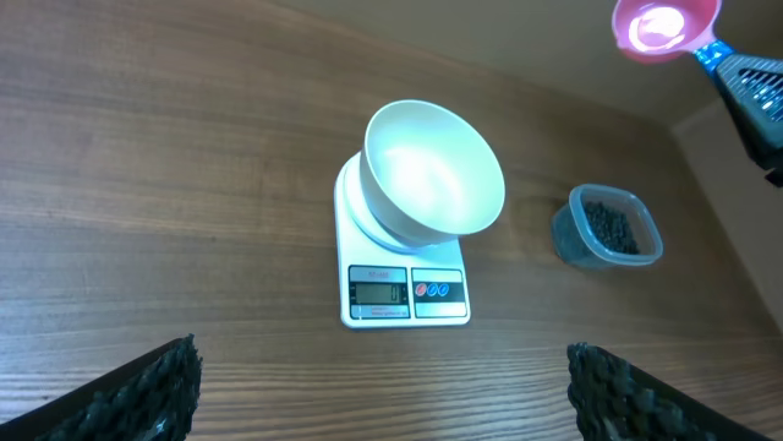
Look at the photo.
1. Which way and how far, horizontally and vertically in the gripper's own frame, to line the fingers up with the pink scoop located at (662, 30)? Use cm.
22.6 centimeters right / 7.1 centimeters up
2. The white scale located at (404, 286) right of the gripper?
yes
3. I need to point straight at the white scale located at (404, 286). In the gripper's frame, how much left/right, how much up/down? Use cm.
1.3 centimeters right / 17.8 centimeters down
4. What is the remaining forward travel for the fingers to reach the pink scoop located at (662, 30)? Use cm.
around 29.5 centimeters
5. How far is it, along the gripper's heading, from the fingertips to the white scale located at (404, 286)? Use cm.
around 28.3 centimeters
